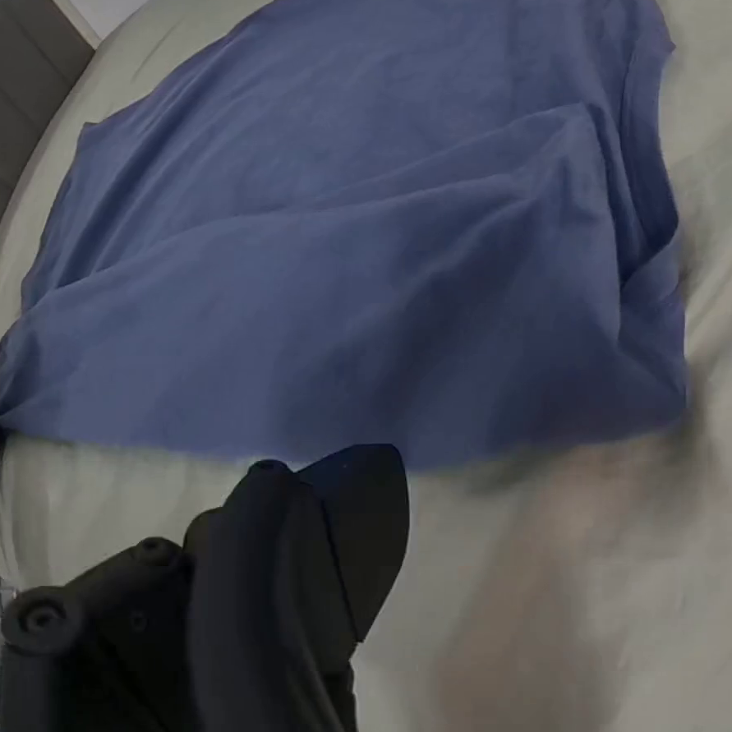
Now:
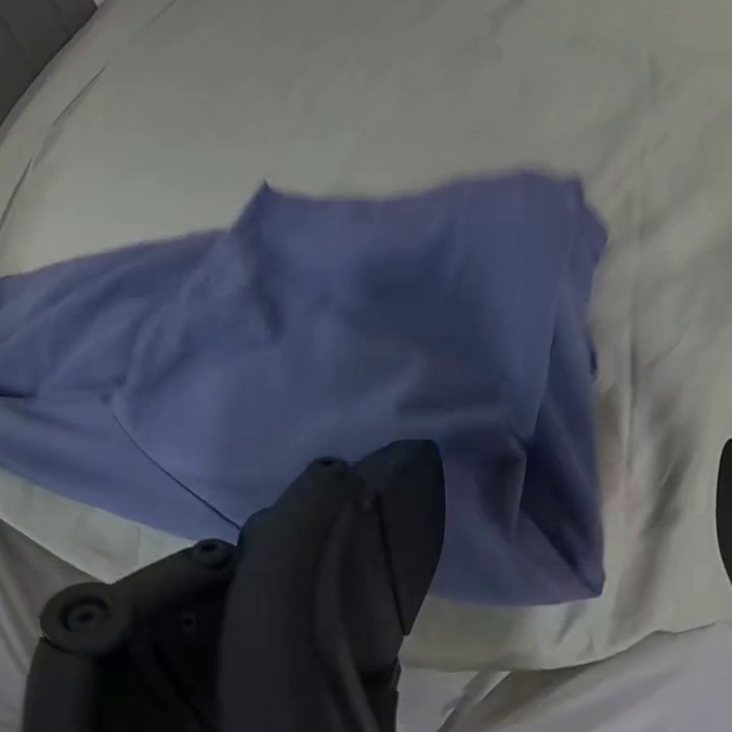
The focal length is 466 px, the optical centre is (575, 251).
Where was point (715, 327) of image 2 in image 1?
out of view
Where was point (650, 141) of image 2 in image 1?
out of view
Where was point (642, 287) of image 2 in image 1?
out of view
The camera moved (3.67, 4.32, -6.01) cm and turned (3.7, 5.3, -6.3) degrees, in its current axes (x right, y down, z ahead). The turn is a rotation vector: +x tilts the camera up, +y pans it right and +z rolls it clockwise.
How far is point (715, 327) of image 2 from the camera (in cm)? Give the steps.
Match in image 1: out of view, so can't triangulate
Estimated depth ≈ 19.8 cm
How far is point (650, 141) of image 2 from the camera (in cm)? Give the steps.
Match in image 1: out of view, so can't triangulate
Estimated depth ≈ 26.0 cm
